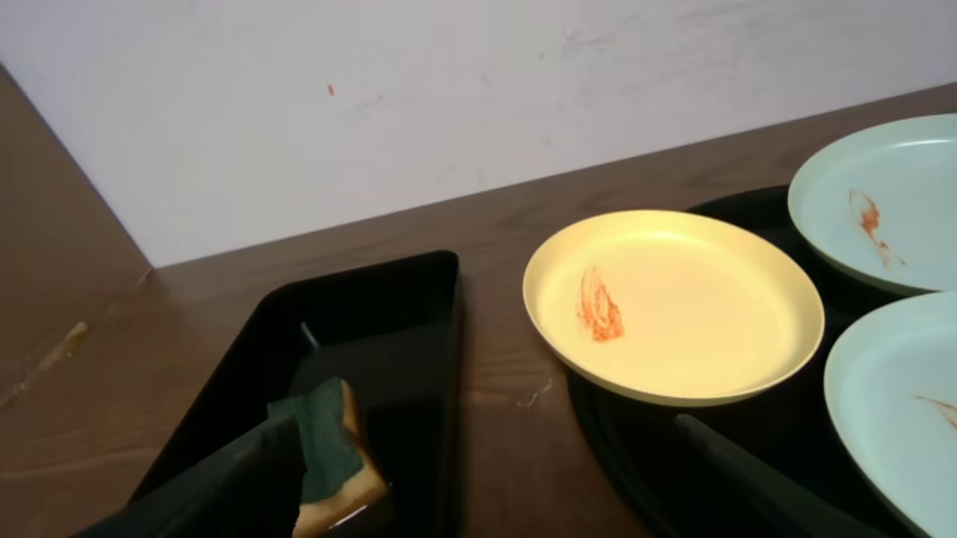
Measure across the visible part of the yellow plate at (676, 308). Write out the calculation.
Physical size ≈ 18.1 cm
Edge pixels: (527, 308), (821, 308)
Apparent size = 821 - 527 = 294 px
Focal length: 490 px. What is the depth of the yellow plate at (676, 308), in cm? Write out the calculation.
Depth = focal length * physical size / apparent size = 490 * 18.1 / 294 = 30.2 cm
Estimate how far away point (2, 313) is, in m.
0.509
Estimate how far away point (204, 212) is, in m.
0.651
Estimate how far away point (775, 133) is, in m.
0.553
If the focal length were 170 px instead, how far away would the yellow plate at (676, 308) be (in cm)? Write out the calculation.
Depth = focal length * physical size / apparent size = 170 * 18.1 / 294 = 10.5 cm
